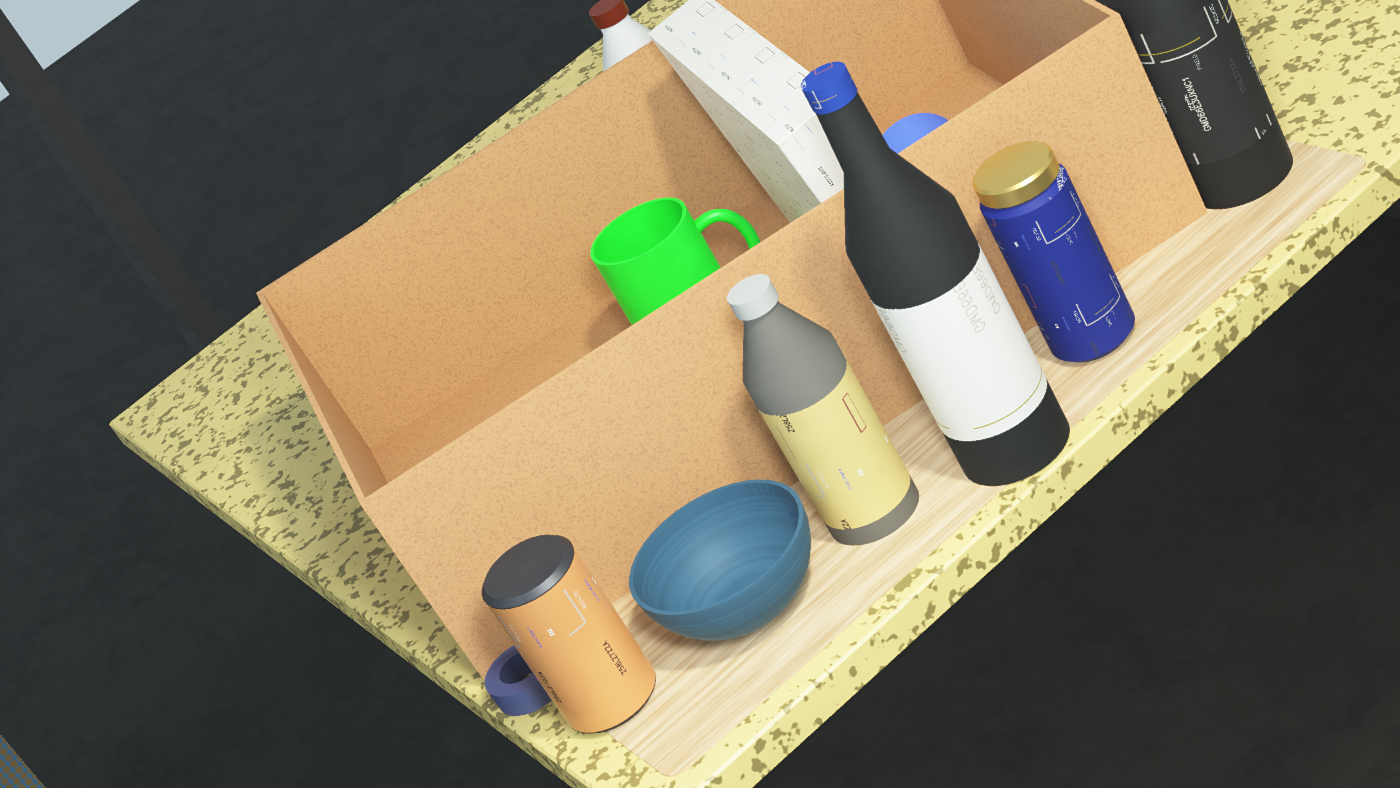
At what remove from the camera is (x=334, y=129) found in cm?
491.9

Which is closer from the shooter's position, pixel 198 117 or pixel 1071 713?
pixel 1071 713

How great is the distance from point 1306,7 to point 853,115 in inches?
22.66

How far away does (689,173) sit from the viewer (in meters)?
2.096

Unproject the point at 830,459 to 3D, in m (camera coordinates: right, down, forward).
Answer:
(0.083, 0.042, 1.641)

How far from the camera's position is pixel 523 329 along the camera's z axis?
210.2cm

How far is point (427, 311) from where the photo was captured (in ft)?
6.785

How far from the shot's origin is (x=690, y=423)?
5.672 ft

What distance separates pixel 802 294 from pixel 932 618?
24.1 centimetres

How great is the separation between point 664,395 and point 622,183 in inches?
16.00

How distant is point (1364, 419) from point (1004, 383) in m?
1.307

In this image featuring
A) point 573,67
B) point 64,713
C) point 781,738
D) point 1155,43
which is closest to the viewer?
point 781,738

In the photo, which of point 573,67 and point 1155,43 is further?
point 573,67

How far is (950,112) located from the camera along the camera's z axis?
2.086 metres

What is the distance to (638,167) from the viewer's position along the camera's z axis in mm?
2079

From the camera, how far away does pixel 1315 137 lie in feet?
5.945

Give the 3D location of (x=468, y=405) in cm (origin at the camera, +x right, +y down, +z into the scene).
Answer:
(-18.7, 0.9, 207.7)

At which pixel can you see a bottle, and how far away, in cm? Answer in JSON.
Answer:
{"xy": [938, 298], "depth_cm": 158.0}

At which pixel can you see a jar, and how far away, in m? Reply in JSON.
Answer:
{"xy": [1053, 252], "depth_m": 1.669}
